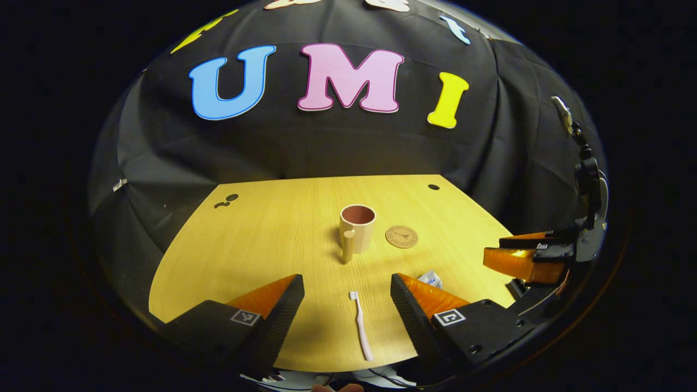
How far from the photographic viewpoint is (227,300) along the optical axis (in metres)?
0.231

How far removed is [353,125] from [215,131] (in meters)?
0.531

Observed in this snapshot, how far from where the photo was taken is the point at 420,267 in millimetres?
349

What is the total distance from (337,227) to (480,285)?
0.416m

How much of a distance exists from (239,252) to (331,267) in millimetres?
228

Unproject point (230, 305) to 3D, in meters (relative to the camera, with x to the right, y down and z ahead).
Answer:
(-0.077, 0.077, 0.074)

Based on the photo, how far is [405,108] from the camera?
550 millimetres

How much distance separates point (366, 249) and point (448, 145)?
2.182 ft

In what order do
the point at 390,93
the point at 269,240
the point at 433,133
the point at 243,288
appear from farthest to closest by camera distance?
1. the point at 433,133
2. the point at 390,93
3. the point at 269,240
4. the point at 243,288

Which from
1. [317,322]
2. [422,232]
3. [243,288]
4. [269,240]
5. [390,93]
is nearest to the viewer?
[317,322]

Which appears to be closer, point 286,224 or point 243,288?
point 243,288

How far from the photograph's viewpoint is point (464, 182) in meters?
0.835

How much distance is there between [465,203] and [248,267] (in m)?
0.761

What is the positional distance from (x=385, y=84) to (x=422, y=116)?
0.214m

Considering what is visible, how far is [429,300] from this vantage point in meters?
0.091

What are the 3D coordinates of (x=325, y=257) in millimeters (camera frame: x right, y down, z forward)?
(-51, 143, 366)

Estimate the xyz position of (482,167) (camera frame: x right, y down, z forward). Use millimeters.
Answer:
(739, -212, 738)

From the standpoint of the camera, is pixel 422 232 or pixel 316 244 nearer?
pixel 316 244

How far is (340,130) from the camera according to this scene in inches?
23.15

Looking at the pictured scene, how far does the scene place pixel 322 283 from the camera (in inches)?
12.15

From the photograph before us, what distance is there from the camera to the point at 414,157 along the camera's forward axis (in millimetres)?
713

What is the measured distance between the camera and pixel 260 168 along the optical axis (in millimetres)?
631
